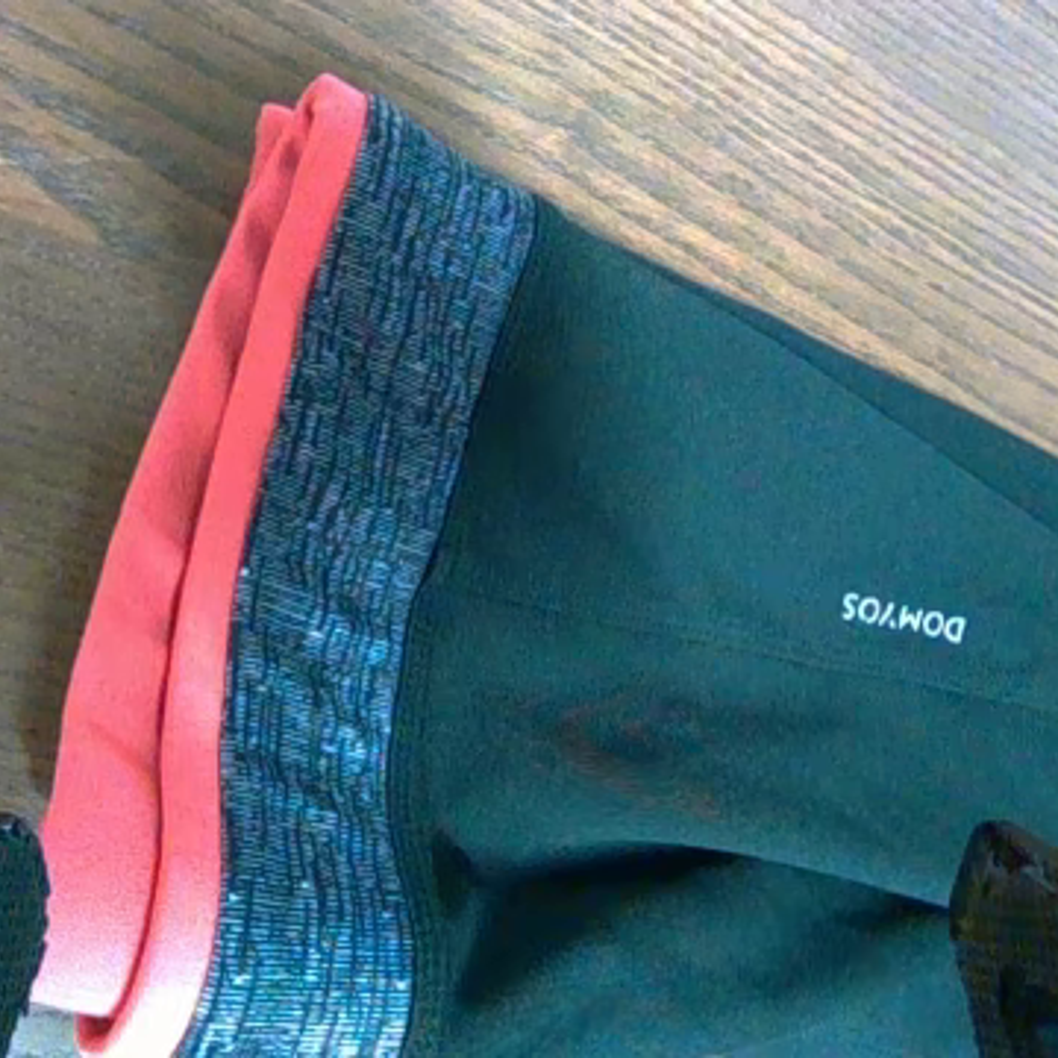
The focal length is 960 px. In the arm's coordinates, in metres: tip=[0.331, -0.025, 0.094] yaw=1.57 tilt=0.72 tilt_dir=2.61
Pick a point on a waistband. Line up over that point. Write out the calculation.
Waistband: at (348, 592)
Going straight down, the gripper lands at: (295, 783)
Gap right in the image ≈ 0.010 m
Gap up in the image ≈ 0.034 m
Image right, in the arm's axes = (cos(yaw), sin(yaw)) = (cos(1.57), sin(1.57)) = (0.001, 1.000)
Image up, in the arm's axes = (-sin(yaw), cos(yaw)) = (-1.000, 0.001)
Move = gap right · image right + gap up · image up = 0.010 · (0.001, 1.000) + 0.034 · (-1.000, 0.001) = (-0.034, 0.010) m
Target = tip + move = (0.331, -0.025) + (-0.034, 0.010) = (0.297, -0.015) m
Distance to move = √((-0.034)² + 0.010²) = 0.035 m
Lined up before the move (within 0.02 m)? 0.035 ≥ 0.02, so no
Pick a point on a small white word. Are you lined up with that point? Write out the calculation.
Small white word: at (906, 615)
Going straight down, the gripper lands at: (295, 783)
Gap right in the image ≈ 0.164 m
Gap up in the image ≈ 0.036 m
Image right, in the arm's axes = (cos(yaw), sin(yaw)) = (cos(1.57), sin(1.57)) = (0.001, 1.000)
Image up, in the arm's axes = (-sin(yaw), cos(yaw)) = (-1.000, 0.001)
Move = gap right · image right + gap up · image up = 0.164 · (0.001, 1.000) + 0.036 · (-1.000, 0.001) = (-0.036, 0.164) m
Target = tip + move = (0.331, -0.025) + (-0.036, 0.164) = (0.295, 0.139) m
Distance to move = √((-0.036)² + 0.164²) = 0.168 m
Lined up (within 0.02 m)? 0.168 ≥ 0.02, so no
